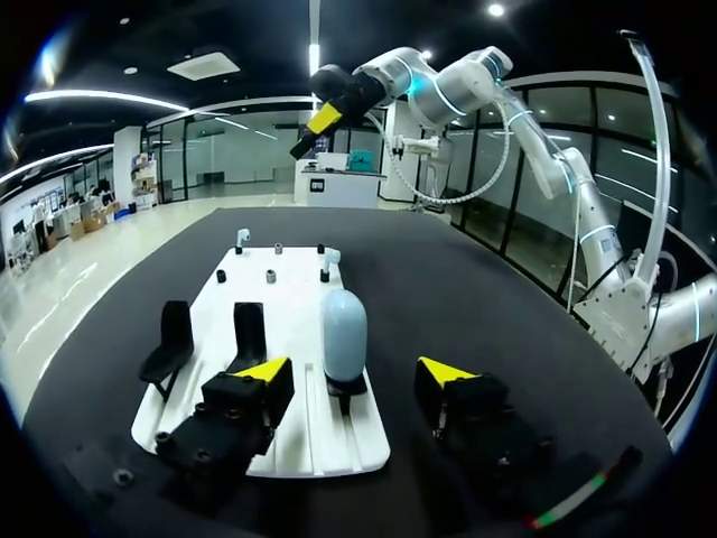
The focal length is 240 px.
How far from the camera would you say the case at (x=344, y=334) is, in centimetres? 10.5 centimetres
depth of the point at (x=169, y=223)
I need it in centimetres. 264.0 centimetres
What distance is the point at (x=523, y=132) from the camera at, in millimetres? 453 millimetres
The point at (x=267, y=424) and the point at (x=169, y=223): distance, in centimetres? 394.4 centimetres
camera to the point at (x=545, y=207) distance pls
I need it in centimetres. 185.9 centimetres
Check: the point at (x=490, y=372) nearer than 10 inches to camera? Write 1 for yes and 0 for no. 1
